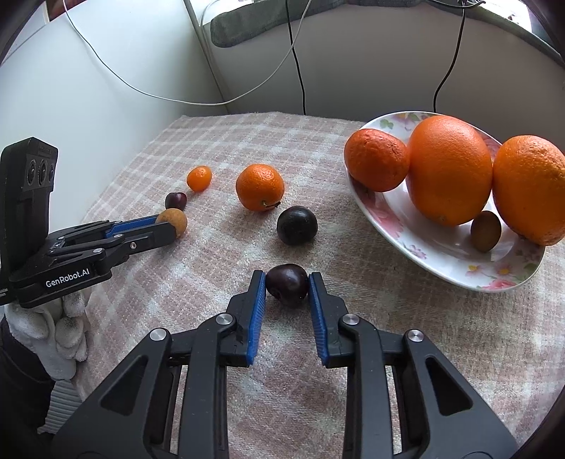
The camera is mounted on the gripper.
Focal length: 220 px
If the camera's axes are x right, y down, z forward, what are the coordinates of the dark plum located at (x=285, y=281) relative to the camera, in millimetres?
1, 31, 113

